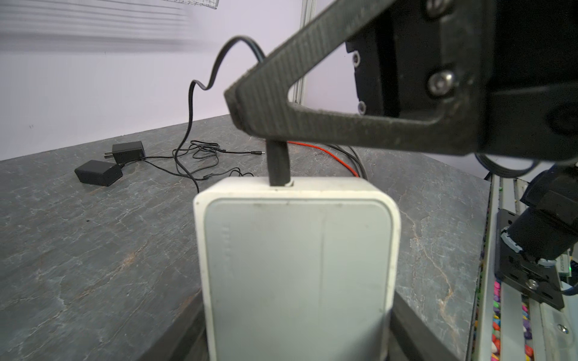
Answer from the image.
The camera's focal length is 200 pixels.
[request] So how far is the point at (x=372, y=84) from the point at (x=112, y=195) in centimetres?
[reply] About 42.1 cm.
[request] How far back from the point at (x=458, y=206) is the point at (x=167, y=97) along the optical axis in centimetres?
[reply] About 13.4 cm.
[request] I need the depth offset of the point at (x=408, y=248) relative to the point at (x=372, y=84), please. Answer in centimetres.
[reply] About 22.9 cm.
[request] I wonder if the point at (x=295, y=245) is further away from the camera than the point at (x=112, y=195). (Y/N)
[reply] N.
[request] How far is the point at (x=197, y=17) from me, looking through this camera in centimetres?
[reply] About 54.2 cm.
